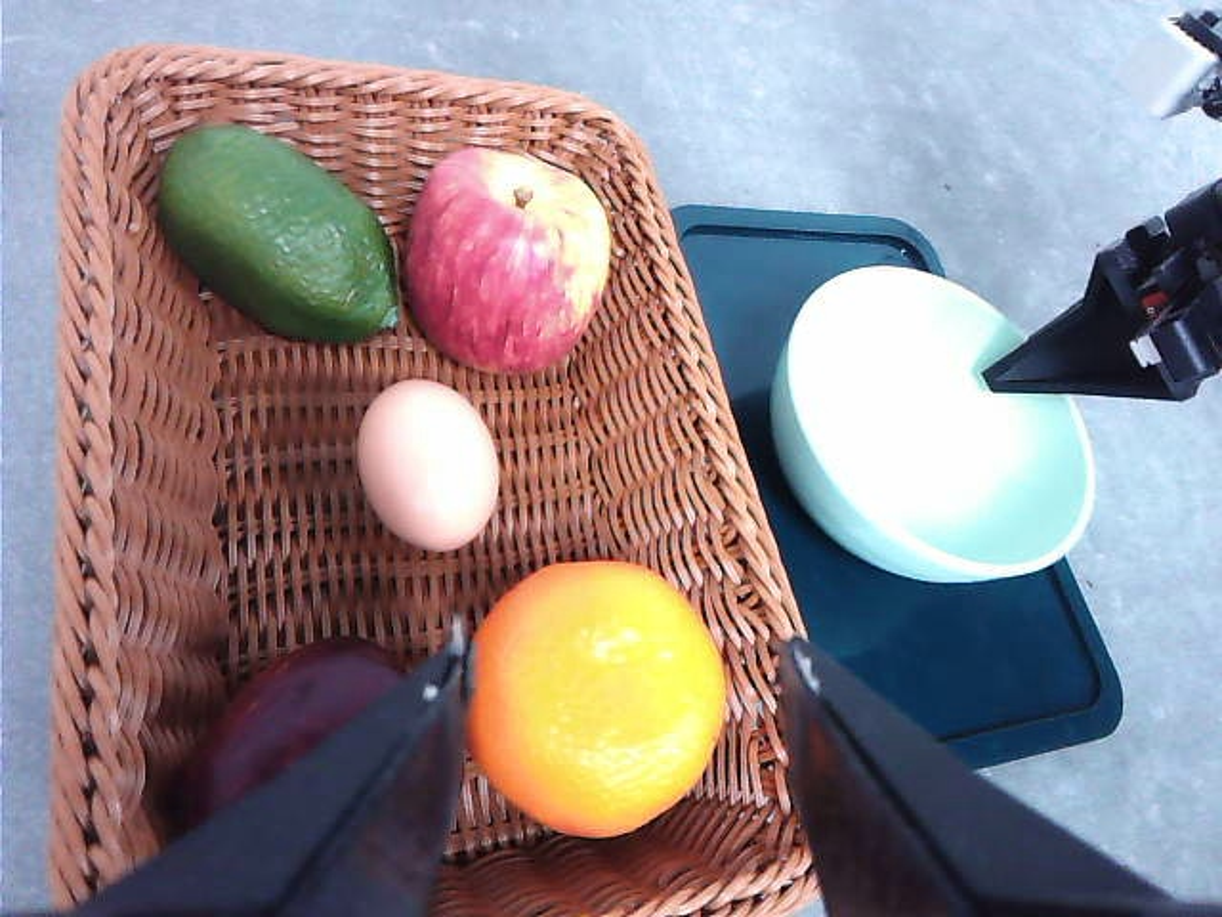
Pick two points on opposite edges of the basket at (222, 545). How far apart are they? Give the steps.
Physical size ≈ 19.7 cm
Opposite edges: (57, 476), (752, 486)
Size in the image = √((752 - 57)² + (486 - 476)²) = 695 px
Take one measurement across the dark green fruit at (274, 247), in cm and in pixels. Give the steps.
Physical size ≈ 5.3 cm
Opposite edges: (234, 304), (327, 173)
Size in the image = √((327 - 234)² + (304 - 173)²) = 161 px
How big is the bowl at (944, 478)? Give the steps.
Physical size ≈ 13.6 cm
Opposite edges: (802, 310), (1053, 562)
Size in the image = √((1053 - 802)² + (562 - 310)²) = 356 px
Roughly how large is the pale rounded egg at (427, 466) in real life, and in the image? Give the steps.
Physical size ≈ 5.6 cm
Opposite edges: (427, 381), (427, 549)
Size in the image = 549 - 381 = 168 px
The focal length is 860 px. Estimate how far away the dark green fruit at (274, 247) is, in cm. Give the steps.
Depth = focal length × physical size / size in the image = 860 × 5.3 / 161 = 28.3 cm
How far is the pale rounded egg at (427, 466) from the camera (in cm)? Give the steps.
Depth = focal length × physical size / size in the image = 860 × 5.6 / 168 = 28.7 cm
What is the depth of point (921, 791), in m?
0.09
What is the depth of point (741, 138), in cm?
46.8
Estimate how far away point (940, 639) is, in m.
0.37
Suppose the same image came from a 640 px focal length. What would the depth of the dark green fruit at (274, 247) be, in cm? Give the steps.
Depth = focal length × physical size / size in the image = 640 × 5.3 / 161 = 21.1 cm
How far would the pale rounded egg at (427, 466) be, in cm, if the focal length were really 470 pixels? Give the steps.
Depth = focal length × physical size / size in the image = 470 × 5.6 / 168 = 15.7 cm
